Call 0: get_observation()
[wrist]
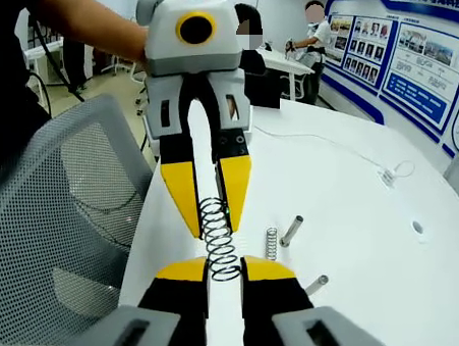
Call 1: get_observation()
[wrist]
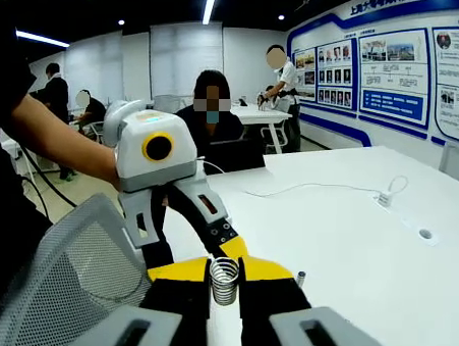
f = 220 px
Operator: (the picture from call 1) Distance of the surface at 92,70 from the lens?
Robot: Close to 378.9 centimetres.
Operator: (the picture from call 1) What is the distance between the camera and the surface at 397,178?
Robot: 64.0 centimetres or so.
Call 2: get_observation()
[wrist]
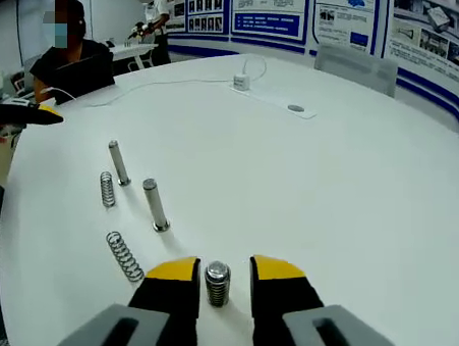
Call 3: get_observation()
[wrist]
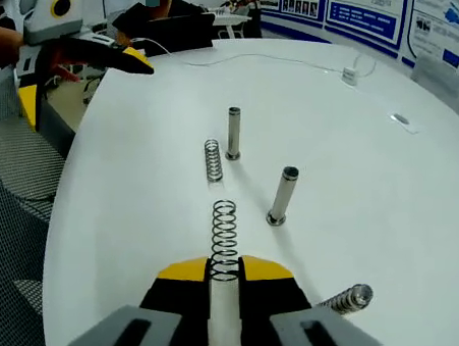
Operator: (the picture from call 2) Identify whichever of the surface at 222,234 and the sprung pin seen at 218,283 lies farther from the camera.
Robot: The surface at 222,234, it's more distant.
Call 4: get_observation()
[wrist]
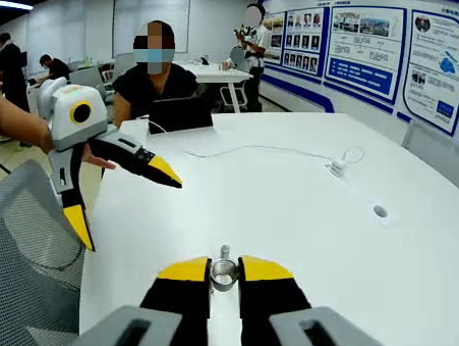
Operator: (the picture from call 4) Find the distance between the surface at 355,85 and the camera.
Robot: I'd estimate 210.0 centimetres.
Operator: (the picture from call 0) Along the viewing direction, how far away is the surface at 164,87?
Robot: Estimated at 15.7 centimetres.
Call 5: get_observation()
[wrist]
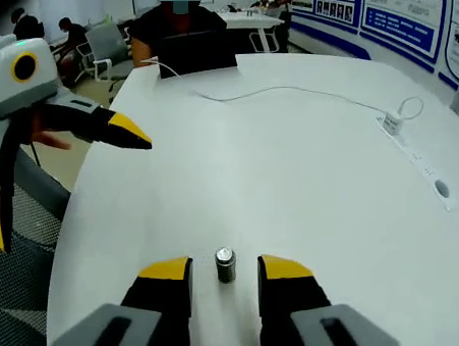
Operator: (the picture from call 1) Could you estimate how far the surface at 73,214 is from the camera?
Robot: Close to 24.3 centimetres.
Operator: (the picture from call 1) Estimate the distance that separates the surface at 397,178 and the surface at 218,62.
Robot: 453.1 centimetres or so.
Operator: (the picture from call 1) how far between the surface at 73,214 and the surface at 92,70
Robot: Just about 519.1 centimetres.
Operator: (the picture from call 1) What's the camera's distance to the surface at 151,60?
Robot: About 404.6 centimetres from the camera.
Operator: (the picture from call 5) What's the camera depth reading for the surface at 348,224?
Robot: 22.1 centimetres, roughly.
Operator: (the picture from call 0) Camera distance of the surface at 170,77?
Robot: Its depth is about 16.0 centimetres.
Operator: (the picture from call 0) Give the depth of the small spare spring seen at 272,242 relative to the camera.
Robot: The small spare spring seen at 272,242 sits about 29.3 centimetres away.
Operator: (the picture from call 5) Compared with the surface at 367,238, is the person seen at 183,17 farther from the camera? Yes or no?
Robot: yes
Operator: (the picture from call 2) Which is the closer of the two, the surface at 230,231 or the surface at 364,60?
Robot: Closer: the surface at 230,231
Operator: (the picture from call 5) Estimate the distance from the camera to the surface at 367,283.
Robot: It's about 16.7 centimetres away.
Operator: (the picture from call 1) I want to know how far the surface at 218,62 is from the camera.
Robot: About 431.4 centimetres.
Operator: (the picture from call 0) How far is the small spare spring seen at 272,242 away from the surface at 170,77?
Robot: 24.9 centimetres
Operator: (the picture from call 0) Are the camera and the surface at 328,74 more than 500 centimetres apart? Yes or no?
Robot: no
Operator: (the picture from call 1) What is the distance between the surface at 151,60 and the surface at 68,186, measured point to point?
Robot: It comes to 320.9 centimetres.
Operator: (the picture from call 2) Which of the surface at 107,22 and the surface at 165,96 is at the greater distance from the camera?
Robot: The surface at 107,22, I'd say.
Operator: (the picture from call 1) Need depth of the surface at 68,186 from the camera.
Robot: Maybe 234.6 centimetres.
